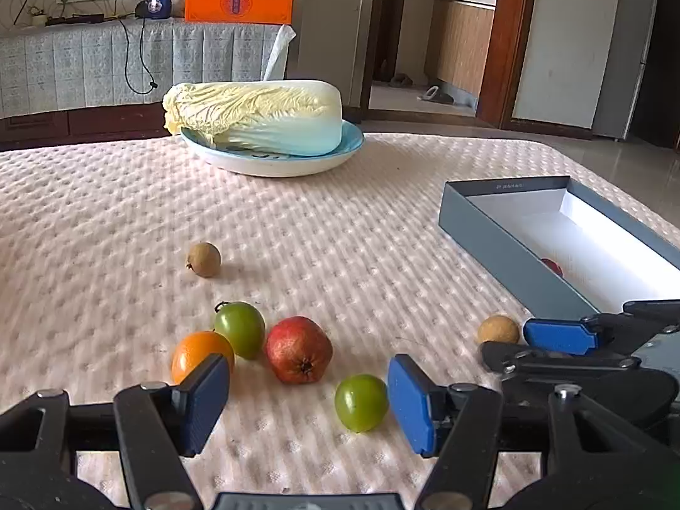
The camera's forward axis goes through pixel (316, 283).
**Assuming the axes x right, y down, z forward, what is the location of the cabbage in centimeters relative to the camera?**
(-1.4, -14.2, 47.0)

